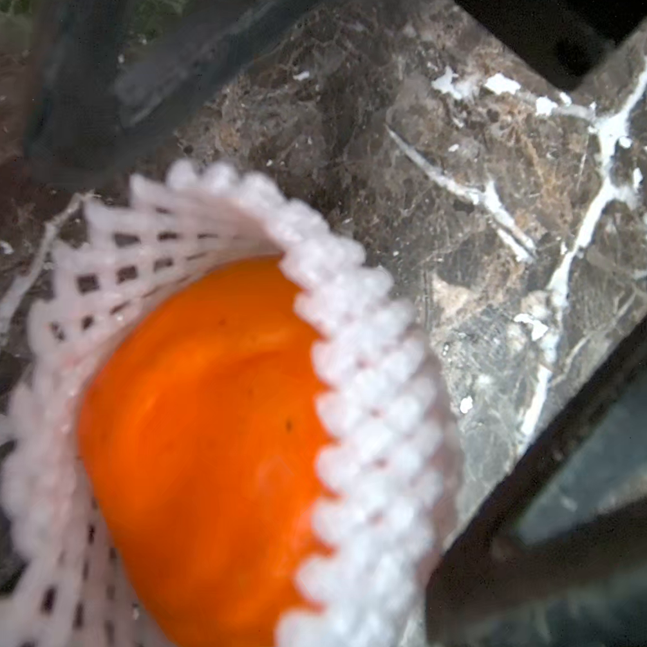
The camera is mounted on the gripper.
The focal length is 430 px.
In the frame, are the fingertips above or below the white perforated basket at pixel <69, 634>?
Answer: above
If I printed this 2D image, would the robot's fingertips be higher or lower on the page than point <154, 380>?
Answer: lower
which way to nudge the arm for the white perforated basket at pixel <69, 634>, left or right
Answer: left
